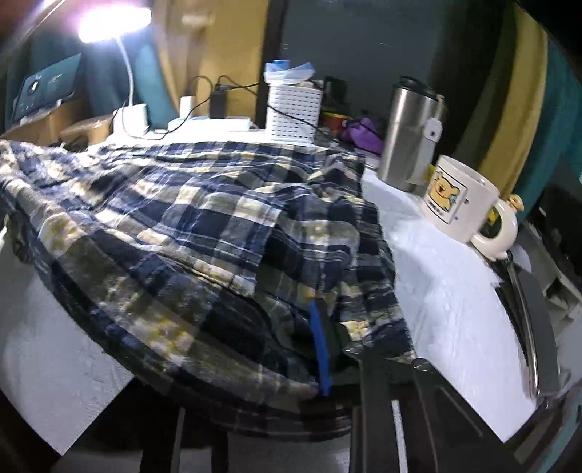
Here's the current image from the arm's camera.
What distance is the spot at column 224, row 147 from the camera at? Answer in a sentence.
Along the camera's viewing axis, the spot at column 224, row 147 is 284 mm out.
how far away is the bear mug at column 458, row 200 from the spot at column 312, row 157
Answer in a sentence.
Measured in 3D, the distance from the spot at column 312, row 157 to the bear mug at column 458, row 200 is 199 mm.
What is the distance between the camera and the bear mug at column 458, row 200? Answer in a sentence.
From the lens, the bear mug at column 458, row 200 is about 203 mm away.
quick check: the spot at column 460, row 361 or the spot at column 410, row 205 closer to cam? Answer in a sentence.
Depth-wise, of the spot at column 460, row 361 and the spot at column 410, row 205, the nearer is the spot at column 460, row 361.
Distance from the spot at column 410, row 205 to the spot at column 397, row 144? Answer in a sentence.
The Euclidean distance from the spot at column 397, row 144 to the spot at column 410, row 205 measures 90 mm.
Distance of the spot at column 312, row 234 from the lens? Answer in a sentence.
From where the picture was taken, the spot at column 312, row 234 is about 134 mm away.
